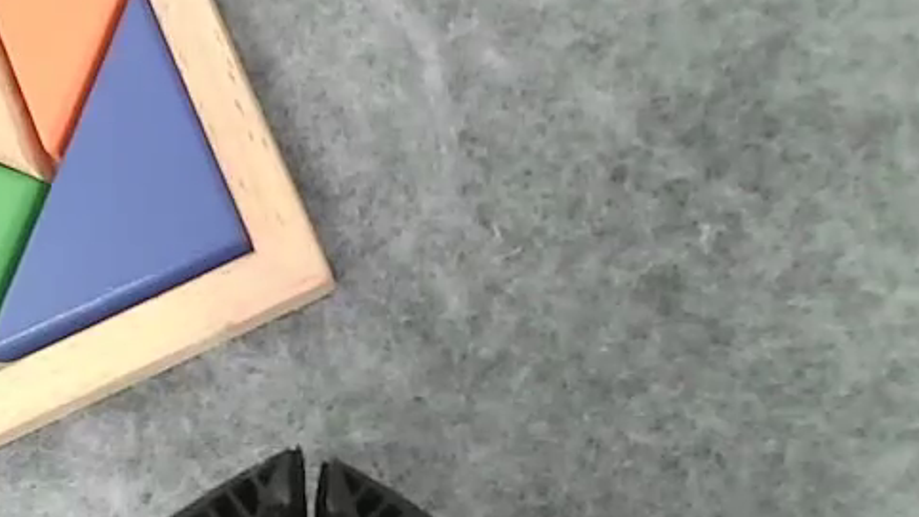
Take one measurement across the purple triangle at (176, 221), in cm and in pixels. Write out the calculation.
Physical size ≈ 3.4 cm
Opposite edges: (58, 172), (246, 251)
Apparent size = √((246 - 58)² + (251 - 172)²) = 204 px
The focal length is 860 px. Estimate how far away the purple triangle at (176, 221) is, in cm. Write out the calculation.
Depth = focal length · physical size / apparent size = 860 · 3.4 / 204 = 14.3 cm
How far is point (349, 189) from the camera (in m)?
0.144
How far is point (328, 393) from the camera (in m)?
0.140
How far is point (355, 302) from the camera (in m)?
0.141
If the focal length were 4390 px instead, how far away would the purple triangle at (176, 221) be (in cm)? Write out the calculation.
Depth = focal length · physical size / apparent size = 4390 · 3.4 / 204 = 73.2 cm
